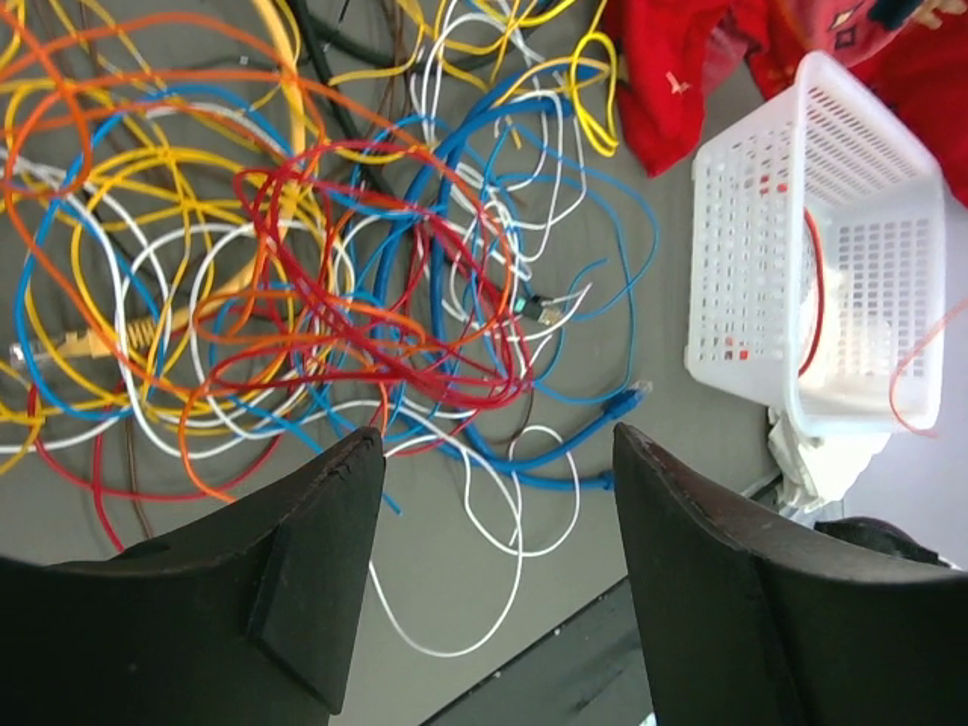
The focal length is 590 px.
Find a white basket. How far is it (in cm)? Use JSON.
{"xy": [822, 150], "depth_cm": 51.5}
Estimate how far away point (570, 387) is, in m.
0.388
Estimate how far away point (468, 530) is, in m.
0.331
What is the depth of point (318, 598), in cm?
9.7
